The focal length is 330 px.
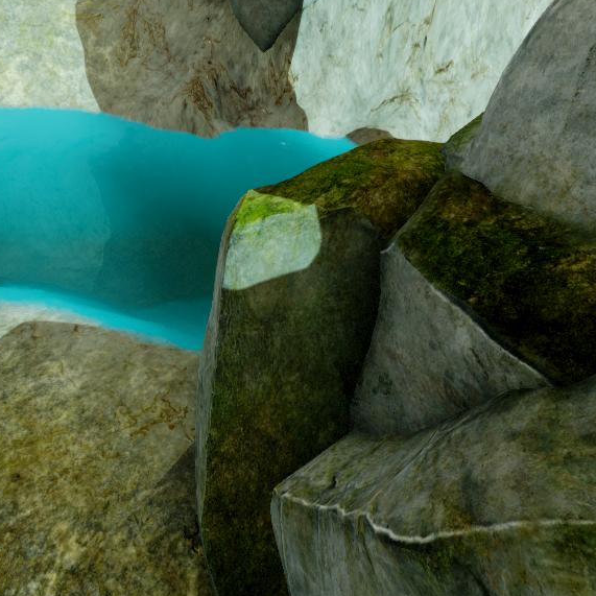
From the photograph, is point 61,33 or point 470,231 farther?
point 61,33

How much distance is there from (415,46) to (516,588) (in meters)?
21.5

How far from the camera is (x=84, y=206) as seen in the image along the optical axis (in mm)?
16254

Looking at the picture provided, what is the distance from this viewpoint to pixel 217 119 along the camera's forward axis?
16.4 m

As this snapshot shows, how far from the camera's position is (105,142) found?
649 inches

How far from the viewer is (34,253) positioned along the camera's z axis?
614 inches

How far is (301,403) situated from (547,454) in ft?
11.8

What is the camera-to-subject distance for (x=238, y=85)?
16.9 meters

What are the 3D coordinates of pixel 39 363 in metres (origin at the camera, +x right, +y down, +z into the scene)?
(-6.15, 1.55, 7.77)

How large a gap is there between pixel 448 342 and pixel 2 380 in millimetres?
9281

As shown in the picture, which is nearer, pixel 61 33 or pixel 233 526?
pixel 233 526

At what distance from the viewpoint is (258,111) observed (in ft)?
57.3

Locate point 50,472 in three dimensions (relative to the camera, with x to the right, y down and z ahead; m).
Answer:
(-4.87, 3.42, 6.50)

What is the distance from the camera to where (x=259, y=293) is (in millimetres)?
4882

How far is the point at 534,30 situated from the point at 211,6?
18448mm

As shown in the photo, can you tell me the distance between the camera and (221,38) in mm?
15873

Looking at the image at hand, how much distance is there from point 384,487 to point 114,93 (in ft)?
68.5

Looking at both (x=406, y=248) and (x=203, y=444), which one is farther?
(x=203, y=444)

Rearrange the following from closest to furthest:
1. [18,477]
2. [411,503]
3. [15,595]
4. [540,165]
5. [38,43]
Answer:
[411,503] < [540,165] < [15,595] < [18,477] < [38,43]

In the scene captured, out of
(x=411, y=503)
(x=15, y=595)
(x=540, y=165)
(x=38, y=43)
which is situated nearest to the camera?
(x=411, y=503)

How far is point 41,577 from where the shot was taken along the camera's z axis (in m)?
5.59

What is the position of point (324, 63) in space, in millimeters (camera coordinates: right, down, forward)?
(1331, -12164, 16985)

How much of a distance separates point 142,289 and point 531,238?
16.5 meters
